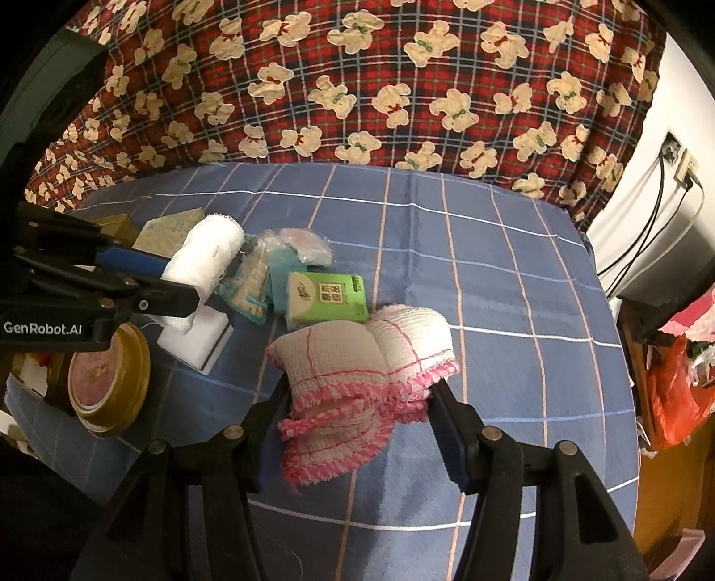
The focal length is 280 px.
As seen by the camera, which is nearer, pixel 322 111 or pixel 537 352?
pixel 537 352

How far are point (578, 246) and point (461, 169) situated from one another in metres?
0.25

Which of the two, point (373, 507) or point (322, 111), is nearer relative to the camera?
point (373, 507)

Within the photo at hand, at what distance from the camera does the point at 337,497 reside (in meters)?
0.17

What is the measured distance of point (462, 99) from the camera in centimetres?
30.3

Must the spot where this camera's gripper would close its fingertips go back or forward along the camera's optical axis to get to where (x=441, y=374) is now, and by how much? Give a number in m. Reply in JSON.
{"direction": "back", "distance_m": 0.024}

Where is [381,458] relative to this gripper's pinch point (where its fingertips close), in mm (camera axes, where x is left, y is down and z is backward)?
(-15, 82, -63)

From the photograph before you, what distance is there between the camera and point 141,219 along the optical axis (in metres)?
0.34

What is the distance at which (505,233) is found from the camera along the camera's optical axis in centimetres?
35.0

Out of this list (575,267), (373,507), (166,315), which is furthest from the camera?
(575,267)

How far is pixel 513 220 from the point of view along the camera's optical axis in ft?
1.21

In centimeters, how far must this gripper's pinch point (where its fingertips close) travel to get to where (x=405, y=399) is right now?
3.4

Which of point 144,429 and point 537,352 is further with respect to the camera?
point 537,352

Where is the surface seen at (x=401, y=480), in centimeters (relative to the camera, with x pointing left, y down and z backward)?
(-3.2, 13.5, -18.2)

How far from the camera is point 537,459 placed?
0.200 feet

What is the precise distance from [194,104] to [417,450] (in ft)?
1.88

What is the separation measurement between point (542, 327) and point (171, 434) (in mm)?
398

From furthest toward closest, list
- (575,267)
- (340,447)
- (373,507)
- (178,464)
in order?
(575,267)
(373,507)
(340,447)
(178,464)

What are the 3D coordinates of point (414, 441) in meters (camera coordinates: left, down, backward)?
(-0.043, 0.108, -0.201)

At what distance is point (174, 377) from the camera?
21.5 cm

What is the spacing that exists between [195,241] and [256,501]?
0.645ft

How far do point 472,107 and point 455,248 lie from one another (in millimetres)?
235

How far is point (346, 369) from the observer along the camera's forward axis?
0.10 metres

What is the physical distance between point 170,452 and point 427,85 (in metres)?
0.47

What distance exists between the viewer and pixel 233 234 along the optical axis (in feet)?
0.53

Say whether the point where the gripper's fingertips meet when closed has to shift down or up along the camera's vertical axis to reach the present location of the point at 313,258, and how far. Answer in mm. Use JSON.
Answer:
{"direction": "up", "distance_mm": 83}

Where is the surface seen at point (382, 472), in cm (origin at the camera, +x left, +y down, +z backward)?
(-1.7, 12.8, -18.6)
